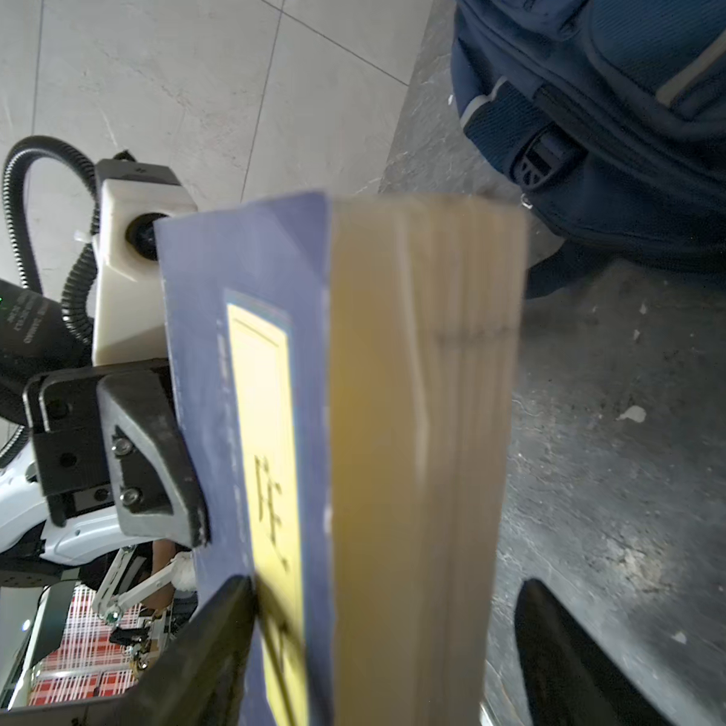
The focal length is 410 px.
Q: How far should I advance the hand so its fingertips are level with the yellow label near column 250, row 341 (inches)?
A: About 0.3 in
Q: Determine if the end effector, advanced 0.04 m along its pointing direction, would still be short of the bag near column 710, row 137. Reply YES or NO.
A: YES
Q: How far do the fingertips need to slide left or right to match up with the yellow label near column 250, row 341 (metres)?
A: Left 0.024 m
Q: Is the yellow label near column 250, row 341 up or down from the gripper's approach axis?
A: Up
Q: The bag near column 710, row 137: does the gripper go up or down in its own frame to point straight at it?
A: Up
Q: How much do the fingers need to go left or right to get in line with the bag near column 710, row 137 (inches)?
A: Right 4.6 in
